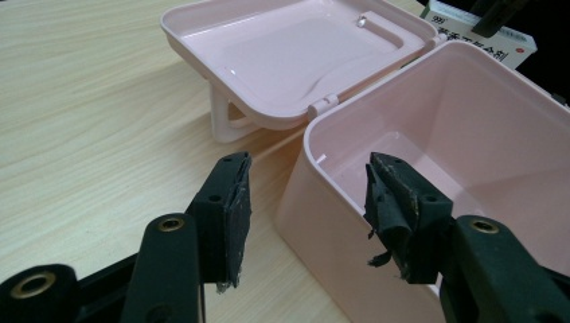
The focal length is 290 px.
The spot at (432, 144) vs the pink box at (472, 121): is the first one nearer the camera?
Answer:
No.
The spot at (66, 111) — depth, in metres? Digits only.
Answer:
0.287
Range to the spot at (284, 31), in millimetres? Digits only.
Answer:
281
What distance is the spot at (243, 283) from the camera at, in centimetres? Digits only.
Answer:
23.7
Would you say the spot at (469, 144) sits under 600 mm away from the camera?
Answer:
Yes.
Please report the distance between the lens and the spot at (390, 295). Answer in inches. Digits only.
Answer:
6.6
